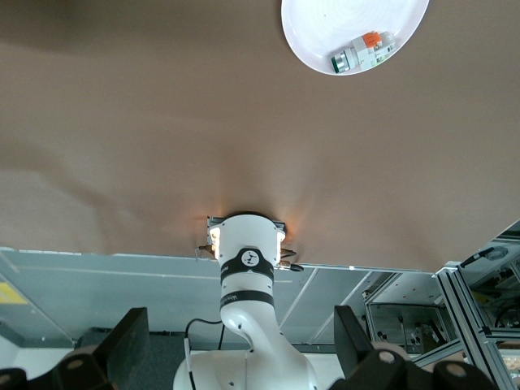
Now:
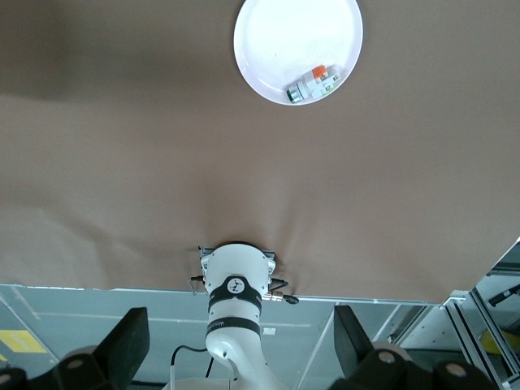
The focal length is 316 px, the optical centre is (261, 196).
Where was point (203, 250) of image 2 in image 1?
[211, 219]
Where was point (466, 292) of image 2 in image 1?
[460, 263]
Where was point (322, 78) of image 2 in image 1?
[376, 48]
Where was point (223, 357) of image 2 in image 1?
[238, 329]
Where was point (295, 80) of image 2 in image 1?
[341, 47]
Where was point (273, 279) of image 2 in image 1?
[282, 250]
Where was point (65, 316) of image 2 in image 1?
[46, 270]
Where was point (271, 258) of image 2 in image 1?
[281, 229]
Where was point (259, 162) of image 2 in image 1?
[285, 134]
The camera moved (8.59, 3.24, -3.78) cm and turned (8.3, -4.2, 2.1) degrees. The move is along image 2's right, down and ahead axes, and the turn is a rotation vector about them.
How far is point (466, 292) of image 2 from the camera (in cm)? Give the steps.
Same point in image 1: (460, 263)
Lens distortion: small
With the camera's turn undone = (460, 263) rotated by (-8.3, 4.2, -2.1) degrees = (507, 309)
Shift in x = 507 - 466 = 41 px
Pixels from centre = 507 - 261 = 246 px
Depth = (focal length * move right - pixels from centre * move ahead) / shift = (316 * 8.59 - 246 * (-3.78)) / 41 = (2714.44 - (-929.88)) / 41 = 3644.32 / 41 = 88.9 cm
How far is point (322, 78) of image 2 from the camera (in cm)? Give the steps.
Same point in image 1: (376, 48)
Lens distortion: small
With the camera's turn undone = (376, 48) rotated by (-8.3, 4.2, -2.1) degrees = (391, 93)
Shift in x = 391 - 322 = 69 px
Pixels from centre = 391 - 261 = 130 px
Depth = (focal length * move right - pixels from centre * move ahead) / shift = (316 * 8.59 - 130 * (-3.78)) / 69 = (2714.44 - (-491.4)) / 69 = 3205.84 / 69 = 46.5 cm
